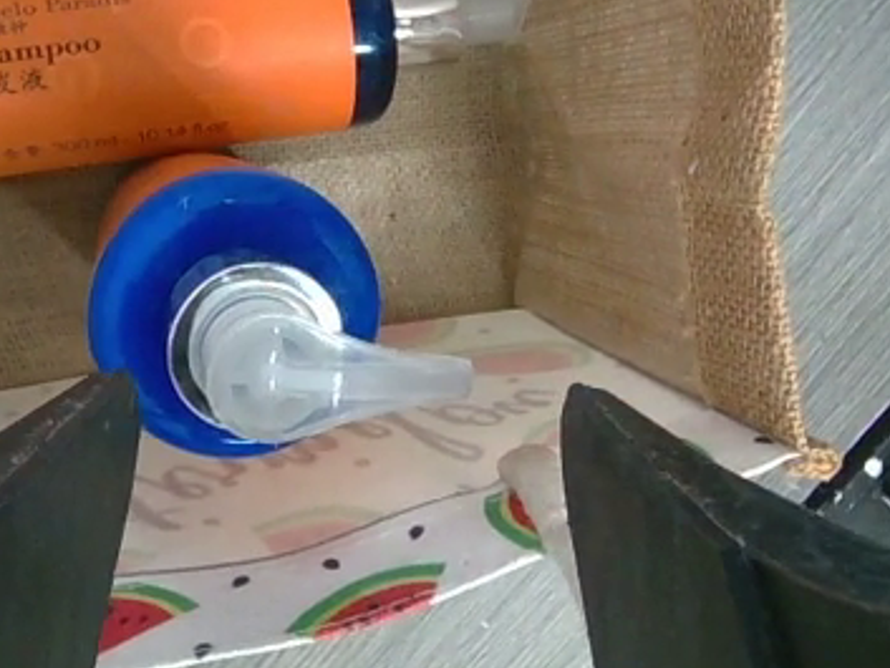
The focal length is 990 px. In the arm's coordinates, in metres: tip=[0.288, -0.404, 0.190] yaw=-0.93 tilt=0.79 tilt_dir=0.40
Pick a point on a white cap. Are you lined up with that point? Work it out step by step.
White cap: at (273, 371)
Going straight down, the gripper lands at: (346, 394)
Error right in the picture ≈ -0.012 m
Error up in the picture ≈ 0.004 m
Picture right, in the arm's axes = (cos(yaw), sin(yaw)) = (cos(-0.93), sin(-0.93)) = (0.598, -0.802)
Picture up, in the arm's axes = (-sin(yaw), cos(yaw)) = (0.802, 0.598)
Move = error right · picture right + error up · picture up = -0.012 · (0.598, -0.802) + 0.004 · (0.802, 0.598) = (-0.004, 0.012) m
New position = tip + move = (0.288, -0.404) + (-0.004, 0.012) = (0.284, -0.392) m
Length of the move = √((-0.004)² + 0.012²) = 0.013 m
Lined up (within 0.02 m)? 0.013 < 0.02, so yes
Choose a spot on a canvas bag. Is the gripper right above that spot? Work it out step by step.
Canvas bag: at (588, 165)
Going straight down, the gripper lands at: (346, 394)
Error right in the picture ≈ 0.089 m
Error up in the picture ≈ 0.034 m
Picture right, in the arm's axes = (cos(yaw), sin(yaw)) = (cos(-0.93), sin(-0.93)) = (0.598, -0.802)
Picture up, in the arm's axes = (-sin(yaw), cos(yaw)) = (0.802, 0.598)
Move = error right · picture right + error up · picture up = 0.089 · (0.598, -0.802) + 0.034 · (0.802, 0.598) = (0.080, -0.051) m
New position = tip + move = (0.288, -0.404) + (0.080, -0.051) = (0.368, -0.455) m
Length of the move = √(0.080² + (-0.051)²) = 0.095 m
Lined up (within 0.02 m)? 0.095 ≥ 0.02, so no
